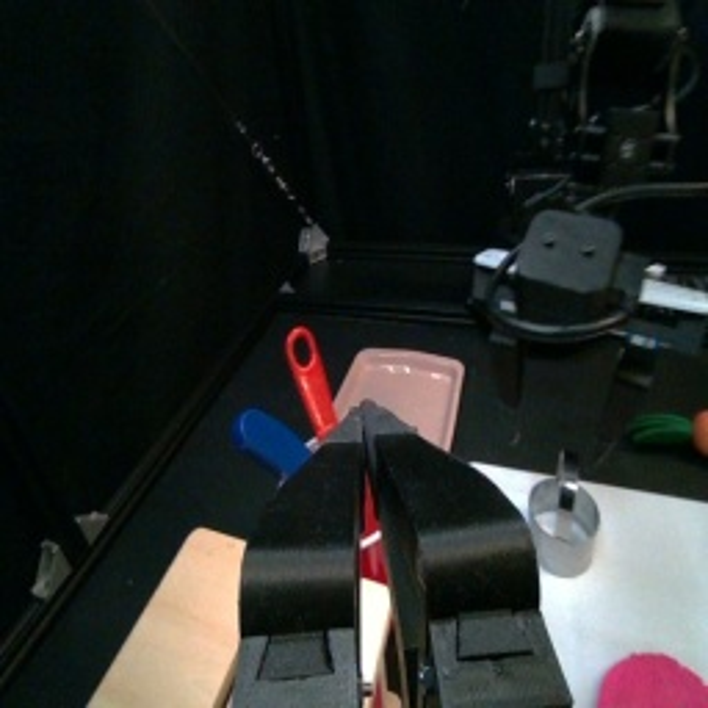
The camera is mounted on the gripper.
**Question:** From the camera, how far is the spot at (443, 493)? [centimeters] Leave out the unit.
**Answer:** 8.6

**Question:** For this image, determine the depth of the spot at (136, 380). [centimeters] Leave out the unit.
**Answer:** 49.9

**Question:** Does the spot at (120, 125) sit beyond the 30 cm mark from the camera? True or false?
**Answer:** true

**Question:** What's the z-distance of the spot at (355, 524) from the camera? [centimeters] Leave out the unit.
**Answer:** 8.0

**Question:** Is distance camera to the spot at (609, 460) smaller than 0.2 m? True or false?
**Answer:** false

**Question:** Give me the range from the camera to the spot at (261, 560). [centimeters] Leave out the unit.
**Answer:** 7.2

